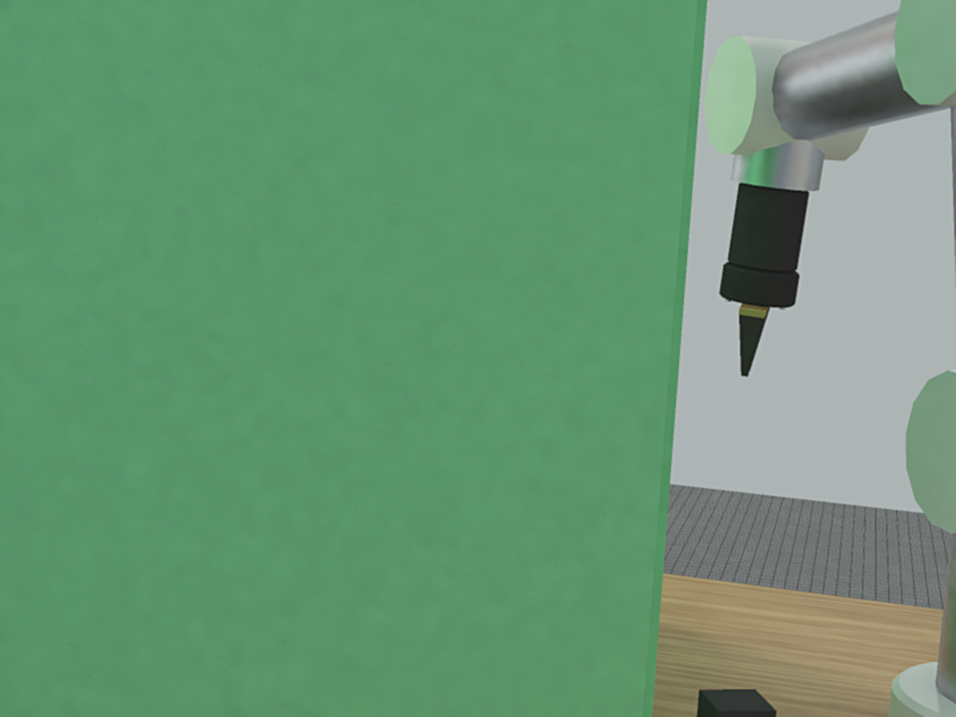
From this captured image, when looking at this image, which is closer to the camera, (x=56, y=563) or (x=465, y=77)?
(x=465, y=77)

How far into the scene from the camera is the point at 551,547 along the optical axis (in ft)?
2.56

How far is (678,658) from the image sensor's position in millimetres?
1019

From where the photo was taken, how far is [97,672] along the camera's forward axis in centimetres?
81.3

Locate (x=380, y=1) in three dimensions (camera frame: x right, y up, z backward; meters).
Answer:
(-0.051, 0.186, -0.749)

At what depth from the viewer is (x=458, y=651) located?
794 millimetres

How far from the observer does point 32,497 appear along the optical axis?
0.80 m

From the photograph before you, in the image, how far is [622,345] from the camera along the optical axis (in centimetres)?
76.3

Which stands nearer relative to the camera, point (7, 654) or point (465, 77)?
point (465, 77)

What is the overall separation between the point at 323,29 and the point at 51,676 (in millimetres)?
394

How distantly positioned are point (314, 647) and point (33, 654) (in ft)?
0.53

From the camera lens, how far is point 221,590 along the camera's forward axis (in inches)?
31.52

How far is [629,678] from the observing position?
789mm

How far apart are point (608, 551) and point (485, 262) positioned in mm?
170

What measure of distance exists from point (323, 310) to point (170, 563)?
168 mm

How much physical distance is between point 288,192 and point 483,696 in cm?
29.7

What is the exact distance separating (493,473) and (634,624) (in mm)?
114

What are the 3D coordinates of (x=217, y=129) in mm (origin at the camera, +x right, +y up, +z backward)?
(-139, 122, -765)

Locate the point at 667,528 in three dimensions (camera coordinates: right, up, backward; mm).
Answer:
(653, -585, -4939)

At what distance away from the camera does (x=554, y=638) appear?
0.79 m
